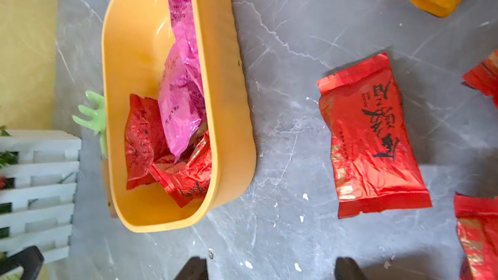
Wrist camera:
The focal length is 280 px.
Is the horizontal gap from the red sachet seen at (379, 183) to the right edge bigger than half the image width?
No.
Say someone nudges the red sachet seen at (379, 183) straight toward the middle of the picture. Would it slide left or right?
Left.
